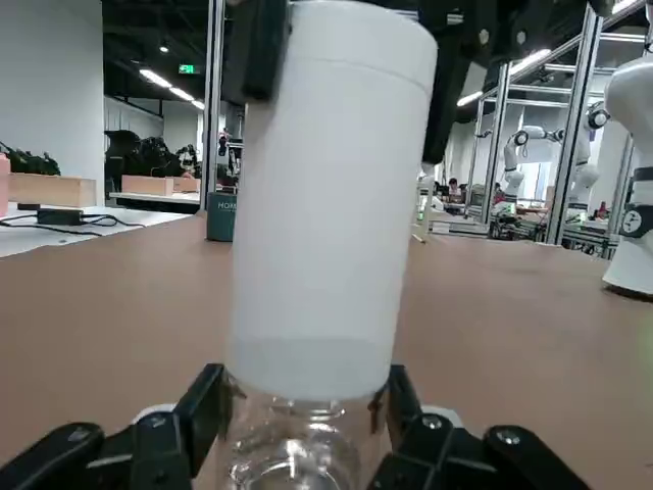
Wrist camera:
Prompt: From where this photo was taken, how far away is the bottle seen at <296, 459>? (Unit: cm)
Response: 12.3 centimetres.

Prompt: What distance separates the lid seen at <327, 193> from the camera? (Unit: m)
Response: 0.112 metres.

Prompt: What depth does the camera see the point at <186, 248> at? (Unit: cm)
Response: 72.4 centimetres.

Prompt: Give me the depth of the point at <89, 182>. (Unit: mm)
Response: 1359 millimetres.

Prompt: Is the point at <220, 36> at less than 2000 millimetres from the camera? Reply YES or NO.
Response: YES.

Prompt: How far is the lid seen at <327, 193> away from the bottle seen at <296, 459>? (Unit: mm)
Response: 83 millimetres.

